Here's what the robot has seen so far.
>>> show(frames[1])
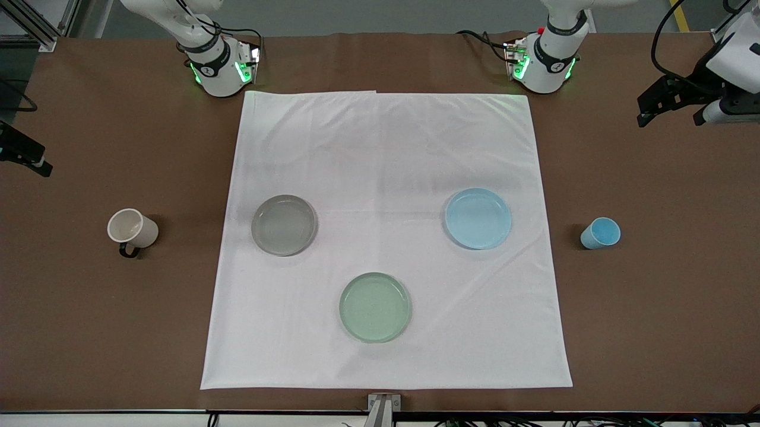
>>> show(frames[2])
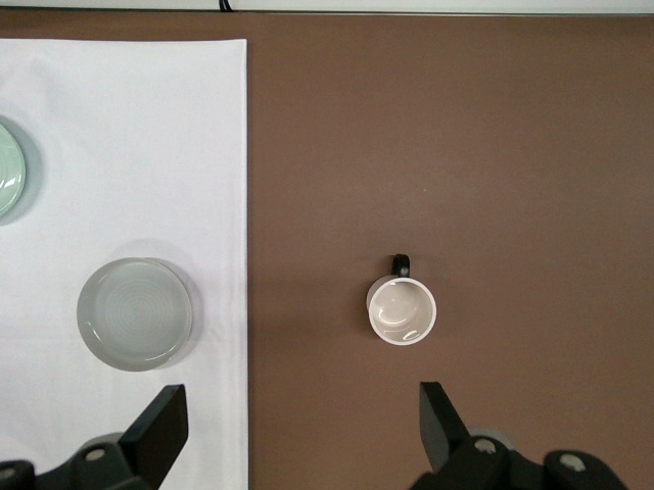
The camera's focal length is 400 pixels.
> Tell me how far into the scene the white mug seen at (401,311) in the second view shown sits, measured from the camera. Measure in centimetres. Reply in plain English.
The estimated depth of the white mug seen at (401,311) in the second view shown from the camera is 63.5 cm.
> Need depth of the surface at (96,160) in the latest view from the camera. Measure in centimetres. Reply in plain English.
From where the picture was taken, the surface at (96,160) in the latest view is about 63.4 cm away.
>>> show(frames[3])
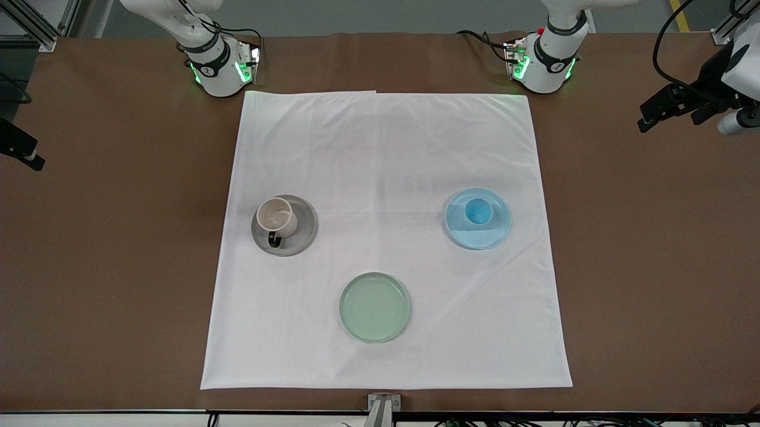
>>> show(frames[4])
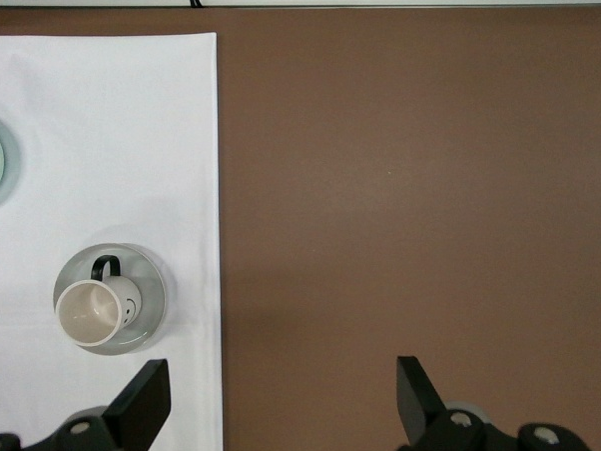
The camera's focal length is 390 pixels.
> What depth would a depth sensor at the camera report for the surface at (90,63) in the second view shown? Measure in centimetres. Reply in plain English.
The distance between the camera and the surface at (90,63) in the second view shown comes out to 62.8 cm.
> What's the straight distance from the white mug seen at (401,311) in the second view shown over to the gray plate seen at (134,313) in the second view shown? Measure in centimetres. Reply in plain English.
The white mug seen at (401,311) in the second view shown and the gray plate seen at (134,313) in the second view shown sit about 43.2 cm from each other.
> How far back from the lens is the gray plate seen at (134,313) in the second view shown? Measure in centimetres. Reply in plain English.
Along the camera's viewing axis, the gray plate seen at (134,313) in the second view shown is 63.8 cm out.
